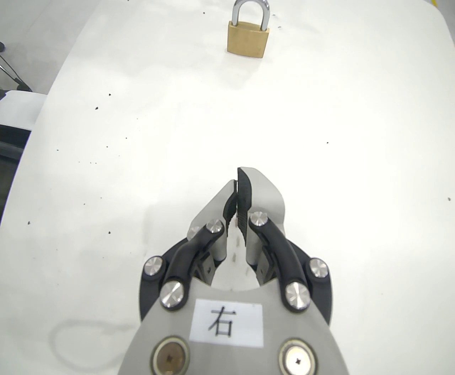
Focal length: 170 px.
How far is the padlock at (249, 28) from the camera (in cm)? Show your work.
Actual size ≈ 4.5 cm
Endpoints: (227, 27), (269, 29)
Apparent size = √((269 − 227)² + (29 − 27)²) = 42 px
Depth = focal length × actual size ÷ apparent size = 170 × 4.5 ÷ 42 = 18.2 cm
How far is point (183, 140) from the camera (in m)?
0.176
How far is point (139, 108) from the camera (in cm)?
18.3
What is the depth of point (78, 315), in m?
0.135
